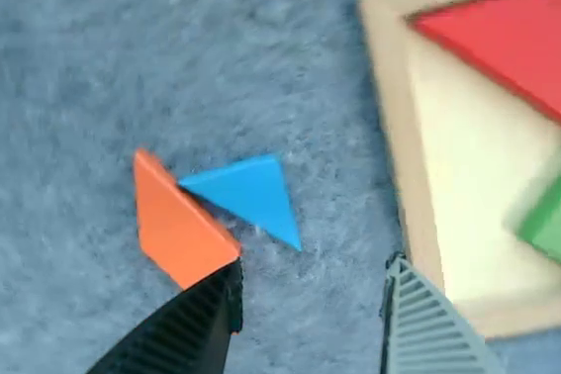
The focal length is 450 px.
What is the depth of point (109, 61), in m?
0.149
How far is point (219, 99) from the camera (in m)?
0.151
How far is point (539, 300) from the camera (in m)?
0.161
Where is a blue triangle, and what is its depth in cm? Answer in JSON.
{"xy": [248, 194], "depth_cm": 15.2}
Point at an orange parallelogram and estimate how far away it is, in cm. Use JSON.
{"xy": [178, 223], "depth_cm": 15.4}
